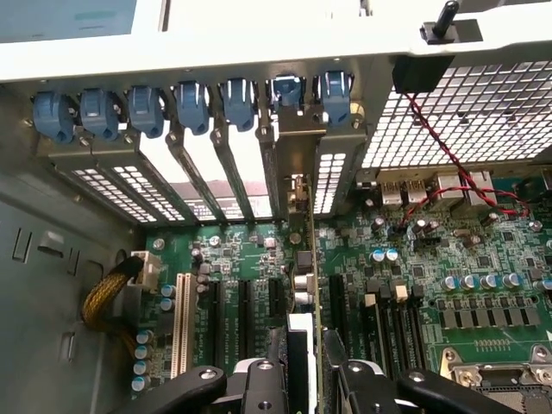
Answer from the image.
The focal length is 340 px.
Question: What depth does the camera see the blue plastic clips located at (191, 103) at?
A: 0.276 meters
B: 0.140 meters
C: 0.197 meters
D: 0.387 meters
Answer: B

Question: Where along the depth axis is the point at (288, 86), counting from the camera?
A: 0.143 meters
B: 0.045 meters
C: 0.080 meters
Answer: A

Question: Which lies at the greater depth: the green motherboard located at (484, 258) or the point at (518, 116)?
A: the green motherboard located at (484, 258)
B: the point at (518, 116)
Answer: A

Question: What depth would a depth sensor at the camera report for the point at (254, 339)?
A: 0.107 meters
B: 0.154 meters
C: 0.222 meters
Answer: C

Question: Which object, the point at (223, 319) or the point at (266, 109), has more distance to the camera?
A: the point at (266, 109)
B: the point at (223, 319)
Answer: B

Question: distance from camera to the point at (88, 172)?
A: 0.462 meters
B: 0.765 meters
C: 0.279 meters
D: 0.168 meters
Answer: D

